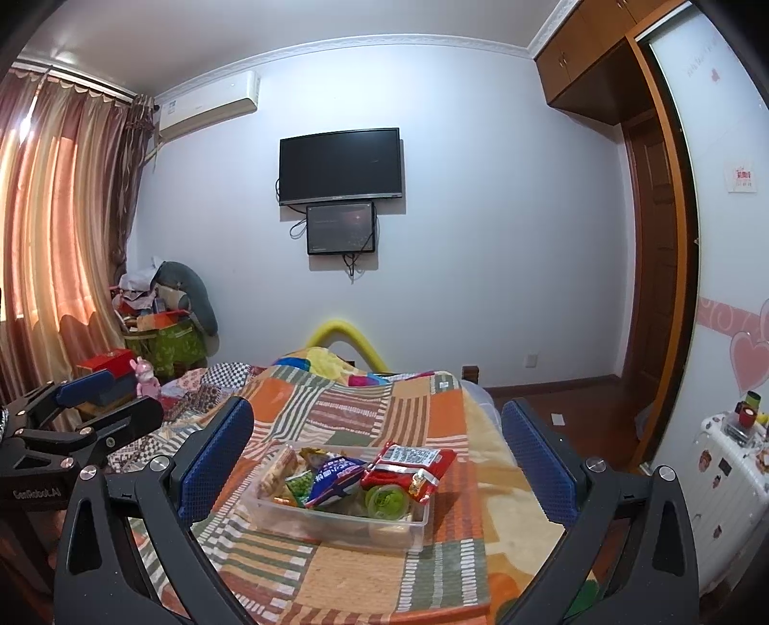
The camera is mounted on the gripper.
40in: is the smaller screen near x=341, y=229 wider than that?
no
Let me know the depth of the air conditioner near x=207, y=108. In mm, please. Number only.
1375
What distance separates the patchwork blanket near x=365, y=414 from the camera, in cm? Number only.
78.0
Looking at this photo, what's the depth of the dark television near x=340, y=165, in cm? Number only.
151.0
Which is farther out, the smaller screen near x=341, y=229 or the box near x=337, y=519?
smaller screen
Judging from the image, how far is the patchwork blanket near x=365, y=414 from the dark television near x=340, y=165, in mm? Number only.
1355
